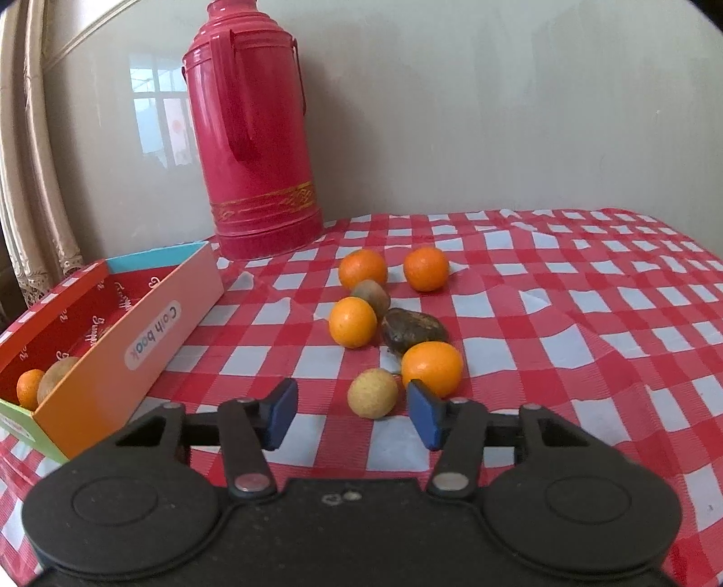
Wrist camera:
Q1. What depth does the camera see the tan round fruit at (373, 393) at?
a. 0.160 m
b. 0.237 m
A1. a.

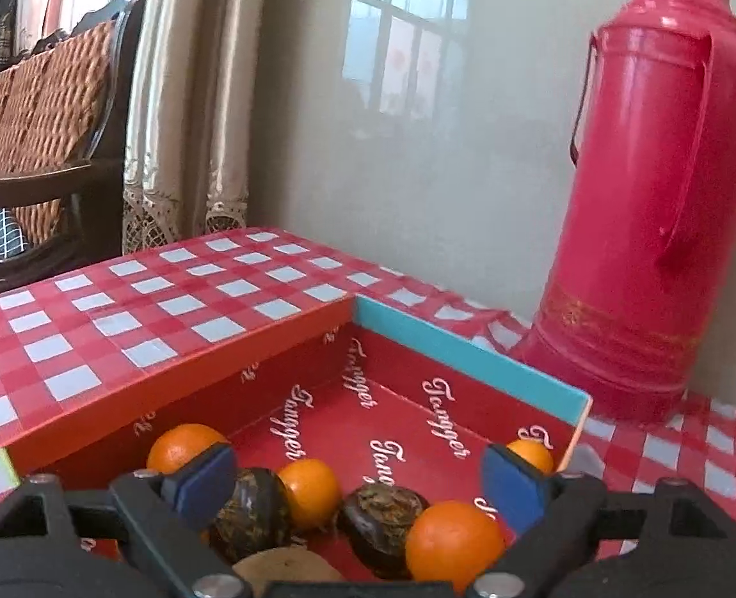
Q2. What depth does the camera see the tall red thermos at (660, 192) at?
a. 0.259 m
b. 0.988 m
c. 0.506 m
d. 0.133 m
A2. a.

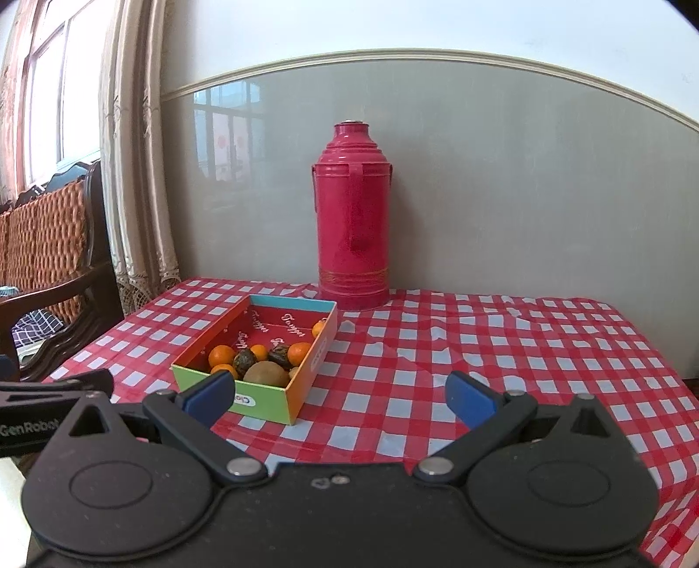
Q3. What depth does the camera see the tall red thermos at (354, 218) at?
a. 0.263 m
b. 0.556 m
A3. b.

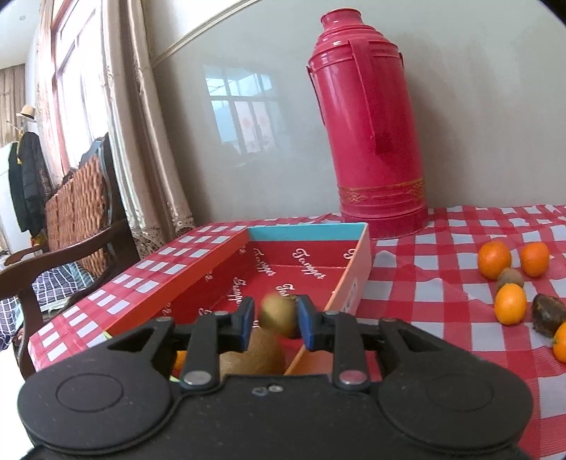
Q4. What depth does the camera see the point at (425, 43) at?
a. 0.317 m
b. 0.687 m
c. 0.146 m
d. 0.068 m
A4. a.

